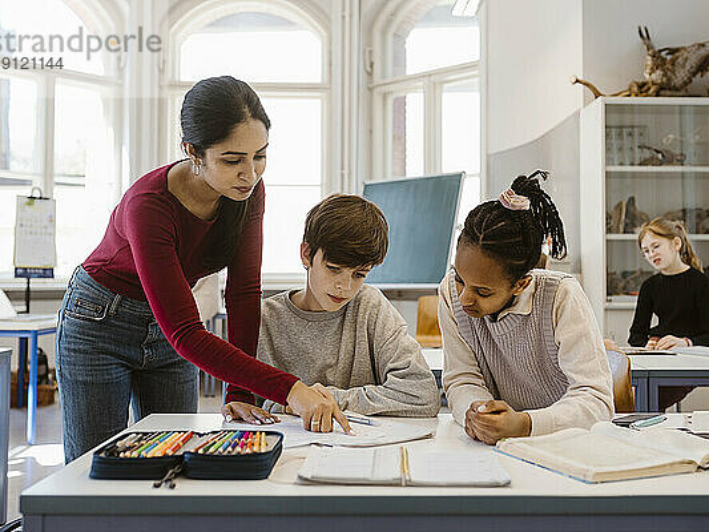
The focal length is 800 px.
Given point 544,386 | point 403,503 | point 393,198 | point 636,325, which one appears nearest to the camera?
point 403,503

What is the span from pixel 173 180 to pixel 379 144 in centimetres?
505

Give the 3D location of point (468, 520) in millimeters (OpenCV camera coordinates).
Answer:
(133, 296, 930)

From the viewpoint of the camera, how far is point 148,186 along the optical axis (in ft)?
4.88

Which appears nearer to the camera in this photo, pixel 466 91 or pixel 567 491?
pixel 567 491

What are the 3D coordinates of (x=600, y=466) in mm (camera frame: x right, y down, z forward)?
(315, 256, 1021)

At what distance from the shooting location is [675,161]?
14.9 ft

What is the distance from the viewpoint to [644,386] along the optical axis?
2.39 metres

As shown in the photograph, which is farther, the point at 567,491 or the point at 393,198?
the point at 393,198

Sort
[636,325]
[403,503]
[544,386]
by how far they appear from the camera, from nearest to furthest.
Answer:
1. [403,503]
2. [544,386]
3. [636,325]

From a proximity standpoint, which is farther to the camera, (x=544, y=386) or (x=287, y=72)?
(x=287, y=72)

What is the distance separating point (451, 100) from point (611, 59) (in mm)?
1615

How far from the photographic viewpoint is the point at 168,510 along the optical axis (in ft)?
3.05

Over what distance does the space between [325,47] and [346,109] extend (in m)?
0.57

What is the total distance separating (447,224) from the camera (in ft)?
17.8

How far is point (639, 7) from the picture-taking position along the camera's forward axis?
4.82 metres

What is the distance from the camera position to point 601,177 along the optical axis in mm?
4506

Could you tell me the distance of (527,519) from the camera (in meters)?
0.93

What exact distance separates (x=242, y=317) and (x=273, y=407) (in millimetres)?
189

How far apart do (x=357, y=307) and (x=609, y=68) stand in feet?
12.2

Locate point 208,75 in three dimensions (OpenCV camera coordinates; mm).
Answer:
(-1197, -1562, 6571)

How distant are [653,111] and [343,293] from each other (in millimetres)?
3523

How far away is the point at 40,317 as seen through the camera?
4.48 meters
